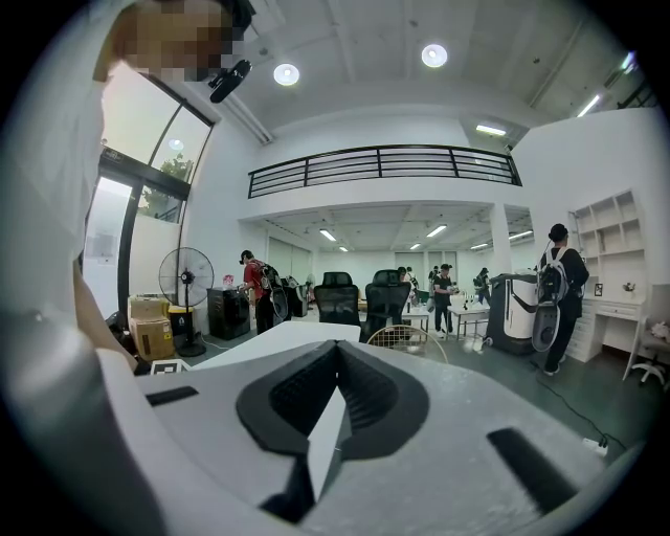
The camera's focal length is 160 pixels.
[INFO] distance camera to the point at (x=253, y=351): 68 cm
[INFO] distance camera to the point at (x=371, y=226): 462 cm
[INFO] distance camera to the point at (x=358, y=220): 424 cm
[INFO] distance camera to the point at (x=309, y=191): 291 cm
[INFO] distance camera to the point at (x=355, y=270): 624 cm
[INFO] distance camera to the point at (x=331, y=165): 305 cm
